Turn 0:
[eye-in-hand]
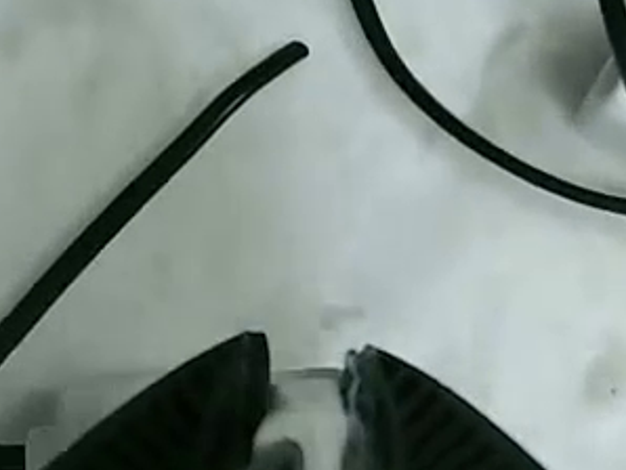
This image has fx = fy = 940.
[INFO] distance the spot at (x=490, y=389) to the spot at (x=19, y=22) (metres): 0.12
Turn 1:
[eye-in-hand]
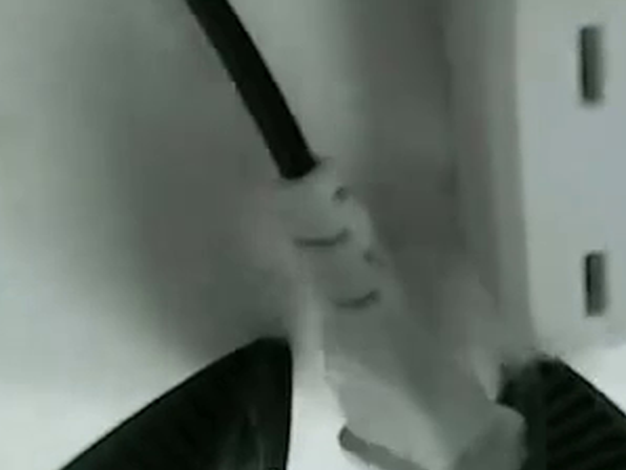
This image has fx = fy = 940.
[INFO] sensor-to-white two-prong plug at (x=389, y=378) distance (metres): 0.11
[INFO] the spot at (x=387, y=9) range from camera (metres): 0.11
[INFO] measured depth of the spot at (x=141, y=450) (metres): 0.11
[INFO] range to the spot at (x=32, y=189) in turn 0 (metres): 0.20
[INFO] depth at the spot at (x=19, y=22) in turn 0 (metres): 0.20
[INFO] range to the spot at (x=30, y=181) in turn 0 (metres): 0.20
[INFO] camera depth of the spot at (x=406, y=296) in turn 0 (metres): 0.19
